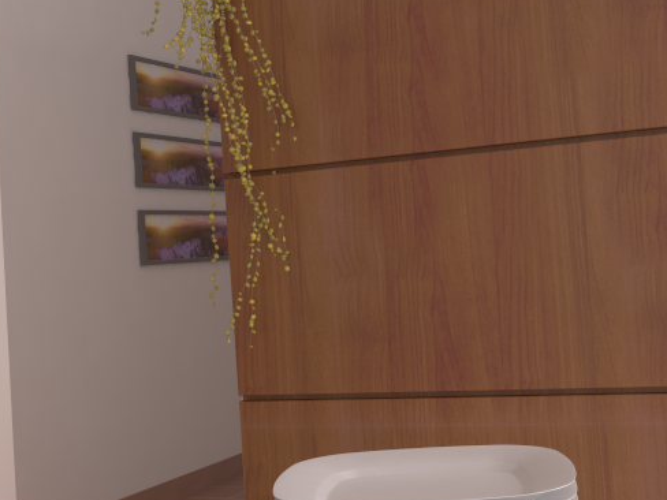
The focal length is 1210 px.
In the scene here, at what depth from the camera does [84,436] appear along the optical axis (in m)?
4.91

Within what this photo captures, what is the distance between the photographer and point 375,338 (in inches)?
82.2

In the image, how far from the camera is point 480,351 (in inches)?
79.4

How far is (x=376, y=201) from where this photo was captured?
208 cm

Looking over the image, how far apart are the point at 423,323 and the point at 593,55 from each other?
522mm

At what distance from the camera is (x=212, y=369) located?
5916mm

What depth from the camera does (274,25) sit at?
215 cm

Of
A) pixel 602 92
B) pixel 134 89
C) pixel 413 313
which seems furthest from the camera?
pixel 134 89

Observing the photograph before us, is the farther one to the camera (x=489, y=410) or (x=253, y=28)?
(x=253, y=28)

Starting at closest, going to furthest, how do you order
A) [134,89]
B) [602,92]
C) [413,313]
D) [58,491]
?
[602,92], [413,313], [58,491], [134,89]

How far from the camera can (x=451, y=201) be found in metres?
2.03

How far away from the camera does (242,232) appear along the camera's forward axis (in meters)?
2.18

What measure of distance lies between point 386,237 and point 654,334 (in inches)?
18.3

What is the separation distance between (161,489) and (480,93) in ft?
12.4

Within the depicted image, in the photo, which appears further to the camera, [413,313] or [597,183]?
[413,313]

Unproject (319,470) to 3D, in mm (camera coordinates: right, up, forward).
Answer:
(-12, -182, 1021)

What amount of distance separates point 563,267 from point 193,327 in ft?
13.0

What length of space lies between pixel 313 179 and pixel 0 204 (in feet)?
8.76

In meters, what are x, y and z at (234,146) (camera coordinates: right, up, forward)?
(-0.18, 0.19, 2.18)

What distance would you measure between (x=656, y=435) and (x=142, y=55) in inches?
158

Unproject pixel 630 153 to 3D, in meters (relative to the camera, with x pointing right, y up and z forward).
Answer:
(0.47, 0.15, 1.91)

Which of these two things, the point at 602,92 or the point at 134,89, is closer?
the point at 602,92

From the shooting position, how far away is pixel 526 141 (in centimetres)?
198
